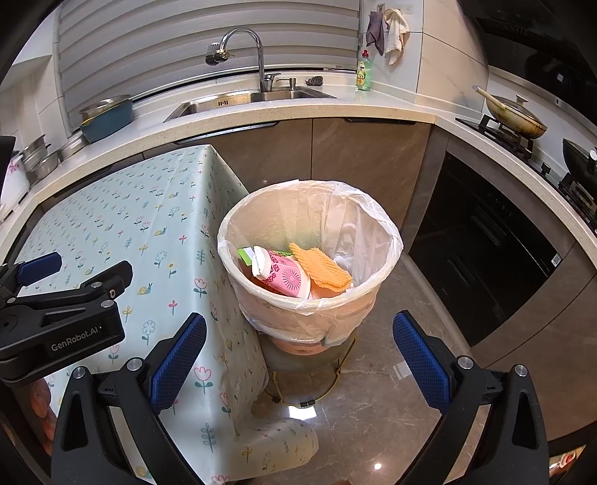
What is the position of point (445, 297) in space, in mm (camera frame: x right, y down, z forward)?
(671, 216, 905)

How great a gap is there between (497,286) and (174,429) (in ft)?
3.09

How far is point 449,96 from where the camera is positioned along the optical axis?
739 mm

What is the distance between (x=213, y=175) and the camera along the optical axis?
0.46 metres

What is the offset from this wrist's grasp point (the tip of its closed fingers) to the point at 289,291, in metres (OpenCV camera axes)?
(-0.016, 0.020, 0.197)

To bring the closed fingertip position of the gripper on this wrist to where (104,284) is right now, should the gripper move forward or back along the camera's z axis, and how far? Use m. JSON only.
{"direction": "back", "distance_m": 0.033}

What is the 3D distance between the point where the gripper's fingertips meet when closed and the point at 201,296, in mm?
136

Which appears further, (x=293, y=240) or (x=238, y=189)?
(x=238, y=189)

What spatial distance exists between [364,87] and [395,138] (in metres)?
0.41

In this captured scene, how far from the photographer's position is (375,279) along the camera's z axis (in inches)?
9.94

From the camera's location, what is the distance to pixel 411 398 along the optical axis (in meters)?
0.71

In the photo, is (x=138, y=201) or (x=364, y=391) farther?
(x=364, y=391)

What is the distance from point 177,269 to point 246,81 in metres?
1.06

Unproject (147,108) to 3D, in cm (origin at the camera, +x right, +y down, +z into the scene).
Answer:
(-73.6, -69.1, 77.5)

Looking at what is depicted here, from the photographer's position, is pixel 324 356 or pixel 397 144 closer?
pixel 324 356

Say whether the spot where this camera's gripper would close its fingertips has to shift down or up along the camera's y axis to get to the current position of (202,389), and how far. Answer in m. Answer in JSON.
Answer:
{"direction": "down", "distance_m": 0.077}

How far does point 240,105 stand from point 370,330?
38.78 inches

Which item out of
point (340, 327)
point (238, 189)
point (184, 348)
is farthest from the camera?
point (238, 189)

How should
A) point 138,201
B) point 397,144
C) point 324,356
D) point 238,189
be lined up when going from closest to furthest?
1. point 138,201
2. point 324,356
3. point 238,189
4. point 397,144

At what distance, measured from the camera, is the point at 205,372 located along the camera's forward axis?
0.16 meters

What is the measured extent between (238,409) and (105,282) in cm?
18.2

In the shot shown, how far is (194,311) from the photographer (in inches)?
7.98

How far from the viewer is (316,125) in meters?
0.62

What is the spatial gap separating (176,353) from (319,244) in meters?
0.41

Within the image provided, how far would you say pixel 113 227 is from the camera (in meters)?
0.30

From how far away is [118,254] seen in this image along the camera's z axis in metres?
0.26

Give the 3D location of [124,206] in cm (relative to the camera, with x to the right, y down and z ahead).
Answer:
(-33.3, -8.5, 34.1)
